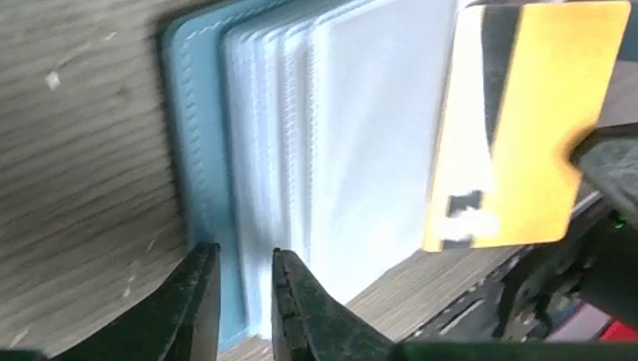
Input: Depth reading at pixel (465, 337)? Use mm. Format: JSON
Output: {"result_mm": 339}
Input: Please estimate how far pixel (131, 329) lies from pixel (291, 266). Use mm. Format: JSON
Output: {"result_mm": 44}
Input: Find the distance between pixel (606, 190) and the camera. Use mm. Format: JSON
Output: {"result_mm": 206}
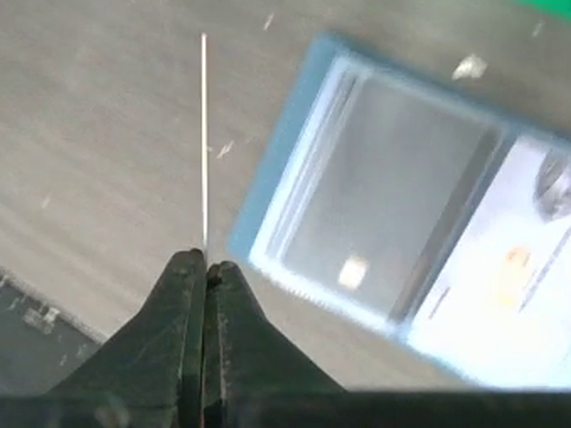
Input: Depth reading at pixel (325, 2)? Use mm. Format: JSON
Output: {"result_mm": 294}
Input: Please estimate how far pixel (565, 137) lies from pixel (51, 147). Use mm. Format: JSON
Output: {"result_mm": 225}
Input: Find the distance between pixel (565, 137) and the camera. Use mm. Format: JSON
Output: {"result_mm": 279}
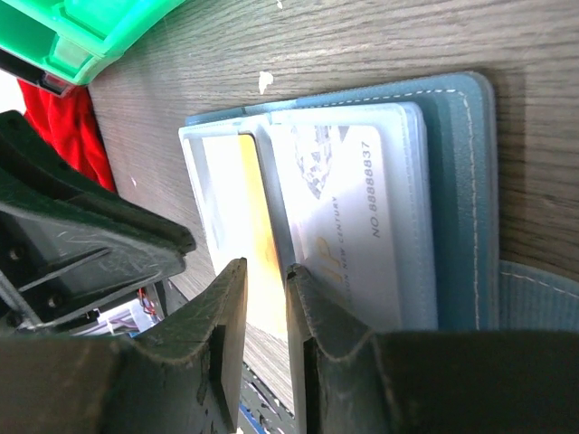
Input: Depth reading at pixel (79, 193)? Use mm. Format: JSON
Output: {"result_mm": 193}
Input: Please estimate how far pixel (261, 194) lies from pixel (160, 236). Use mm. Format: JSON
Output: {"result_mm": 79}
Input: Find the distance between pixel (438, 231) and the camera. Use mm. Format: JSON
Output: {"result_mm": 93}
